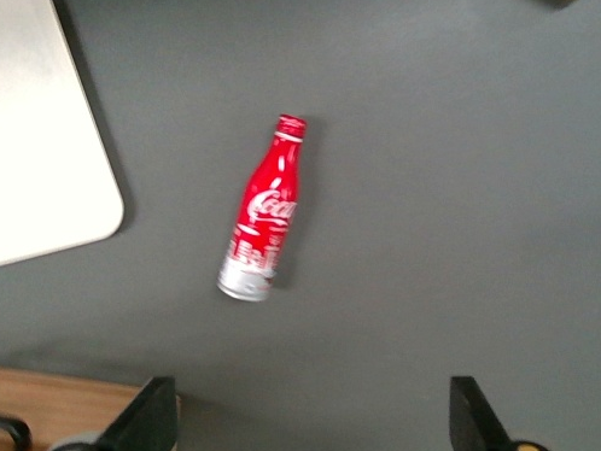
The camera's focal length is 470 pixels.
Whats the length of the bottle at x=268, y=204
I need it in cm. around 18.4cm
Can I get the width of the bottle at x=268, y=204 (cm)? My estimate is 4.9cm.
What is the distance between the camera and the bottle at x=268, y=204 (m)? The bottle at x=268, y=204 sits about 0.440m away.
